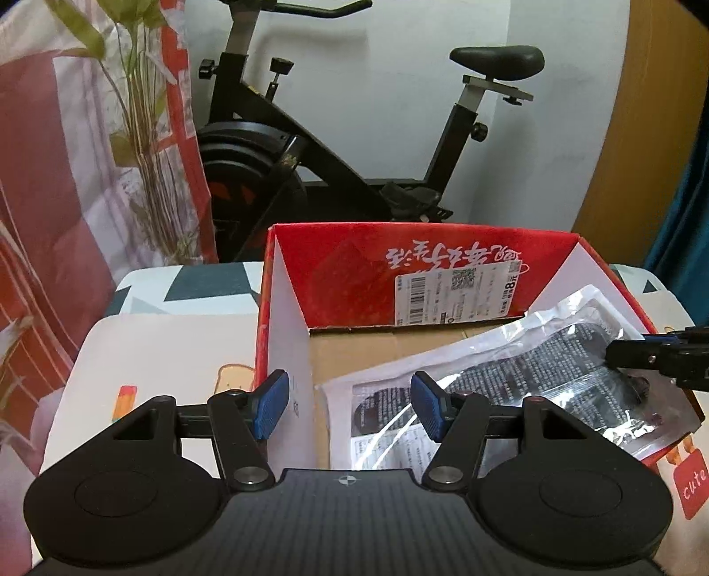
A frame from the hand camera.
Relative to the camera, the spot at pixel (378, 394) sits at a depth of 24.1 centimetres.
The 3D distance between the spot at pixel (481, 177) and the spot at pixel (498, 555) comes to 129.0 centimetres.
The spot at pixel (498, 555) sits 3.7 centimetres from the camera.
